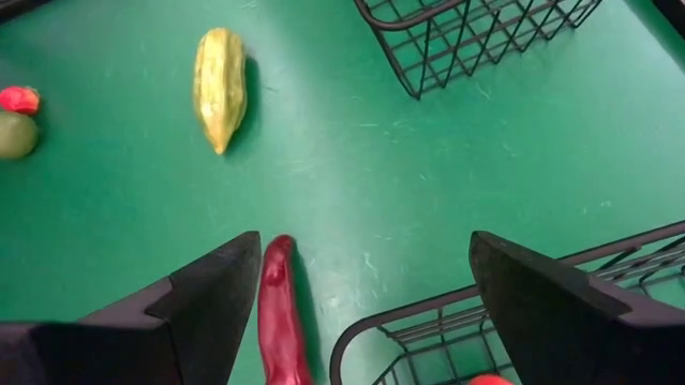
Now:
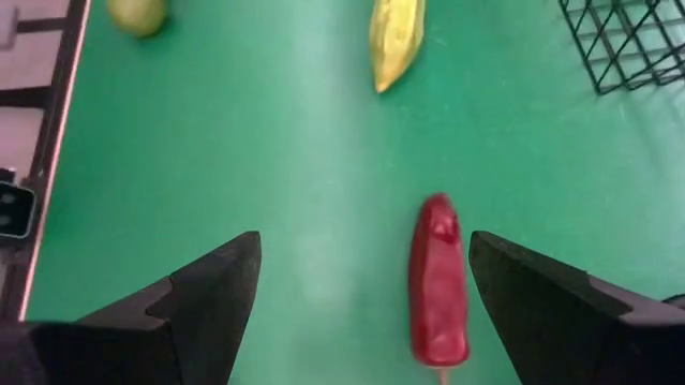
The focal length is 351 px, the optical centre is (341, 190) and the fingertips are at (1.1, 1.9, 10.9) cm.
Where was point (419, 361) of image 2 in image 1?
out of view
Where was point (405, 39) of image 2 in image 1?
[218, 102]
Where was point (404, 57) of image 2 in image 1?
[225, 118]
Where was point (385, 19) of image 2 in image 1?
[199, 91]
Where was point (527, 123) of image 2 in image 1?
[356, 145]
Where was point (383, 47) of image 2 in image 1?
[202, 116]
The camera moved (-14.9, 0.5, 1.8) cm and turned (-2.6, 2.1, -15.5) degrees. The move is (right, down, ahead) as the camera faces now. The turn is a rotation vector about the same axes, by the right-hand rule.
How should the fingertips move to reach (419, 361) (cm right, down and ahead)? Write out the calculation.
Same point in image 1: out of view, so can't triangulate
Depth by eye ≈ 23.1 cm
Right of the camera ≈ 5.2 cm
Down from the camera ≈ 11.4 cm
Offset = (right, down, depth) - fingertips = (5.2, 11.4, 23.1) - (1.1, 1.9, 10.9) = (4.1, 9.5, 12.2) cm
Between the fingers? no
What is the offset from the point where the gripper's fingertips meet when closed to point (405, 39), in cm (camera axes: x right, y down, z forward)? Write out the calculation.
Same point in image 1: (218, 102)
Lens distortion: small
Without the rotation = (218, 102) rotated by (2.6, -2.1, 15.5) degrees = (233, 51)
Parallax in x = 233 - 405 = -172 px
Pixels from centre = 233 - 341 = -108 px
Depth = (focal length · move right - pixels from centre · move ahead) / parallax = (351 · (-14.9) - (-108) · 1.8) / (-172) = (-5229.9 - (-194.4)) / (-172) = -5035.5 / (-172) = 29.3 cm
Right of the camera = (x - centre x) · depth / focal length = (405 - 341) · 29.3 / 351 = 5.3 cm
Down from the camera = (y - centre y) · depth / focal length = (39 - 190) · 29.3 / 351 = -12.6 cm
Offset = (right, down, depth) - fingertips = (5.3, -12.6, 29.3) - (1.1, 1.9, 10.9) = (4.2, -14.5, 18.4) cm
Between the fingers? no
